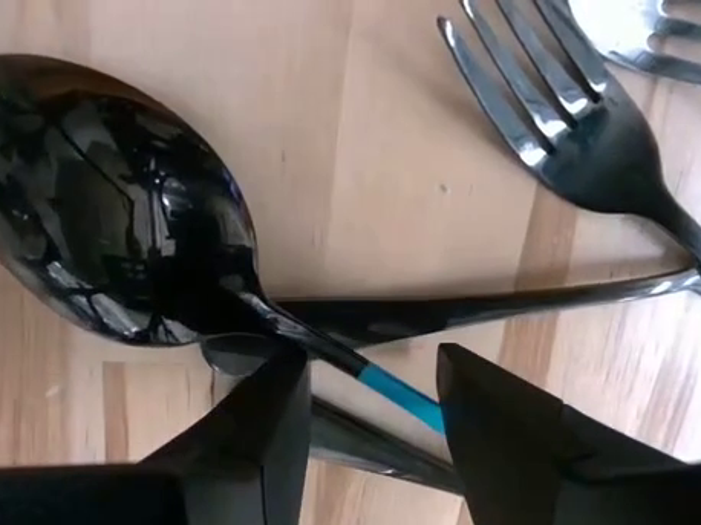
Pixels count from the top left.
**Question:** Specify the displacement of the fingertips to the thin teal-handled spoon at (117, 230), resolved along the gripper's left-right, up-down and forward-back axes.
Options: right: 5 centimetres, down: 3 centimetres and back: 2 centimetres | right: 5 centimetres, up: 3 centimetres and back: 2 centimetres | left: 5 centimetres, up: 3 centimetres and back: 2 centimetres | left: 5 centimetres, down: 3 centimetres and back: 2 centimetres
**Answer:** left: 5 centimetres, up: 3 centimetres and back: 2 centimetres

**Question:** Work out where to send the fingers, relative to themselves, to reach the dark fork at (560, 124).
Options: right: 3 centimetres, down: 5 centimetres and forward: 1 centimetre | right: 3 centimetres, up: 5 centimetres and forward: 1 centimetre | left: 3 centimetres, down: 5 centimetres and forward: 1 centimetre | left: 3 centimetres, up: 5 centimetres and forward: 1 centimetre
**Answer:** right: 3 centimetres, up: 5 centimetres and forward: 1 centimetre

